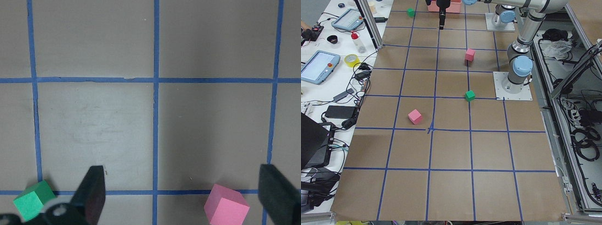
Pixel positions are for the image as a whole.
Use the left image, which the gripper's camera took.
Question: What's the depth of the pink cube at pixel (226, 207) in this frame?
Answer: It's roughly 484 mm from the lens.

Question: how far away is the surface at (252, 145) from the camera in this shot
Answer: It's roughly 526 mm from the lens.

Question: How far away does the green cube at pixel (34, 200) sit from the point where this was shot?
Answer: Approximately 501 mm.

